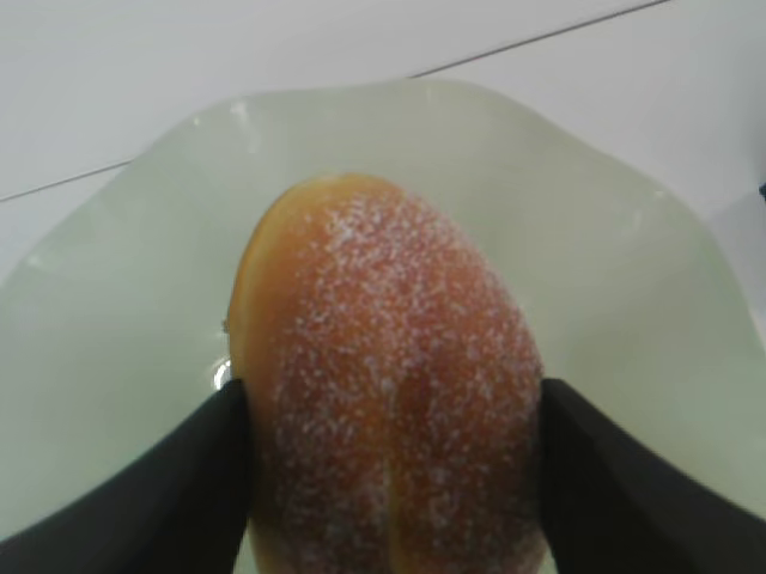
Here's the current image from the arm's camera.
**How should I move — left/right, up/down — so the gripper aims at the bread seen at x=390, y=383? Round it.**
0 centimeters left / 2 centimeters up.

